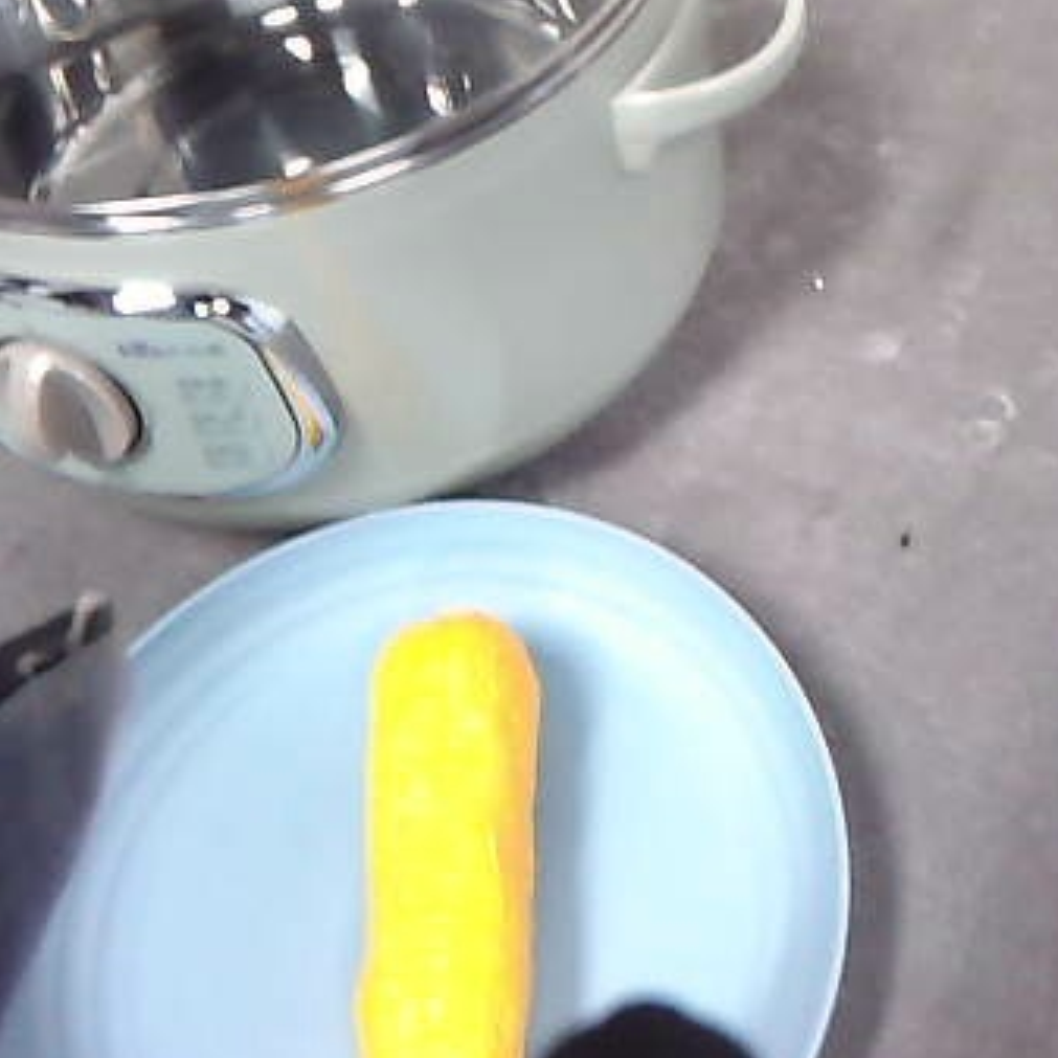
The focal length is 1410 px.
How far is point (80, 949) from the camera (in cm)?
33.6
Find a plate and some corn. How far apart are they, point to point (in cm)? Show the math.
Plate: at (183, 996), depth ≈ 33.0 cm
Corn: at (444, 1006), depth ≈ 29.4 cm
Difference across the image ≈ 6.6 cm
Depth difference = 33.0 - 29.4 = 3.6 cm
Distance = sqrt(difference across the image^2 + depth difference^2) = sqrt(6.6^2 + 3.6^2) = 7.5 cm
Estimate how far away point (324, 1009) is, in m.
0.325
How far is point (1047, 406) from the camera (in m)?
0.420
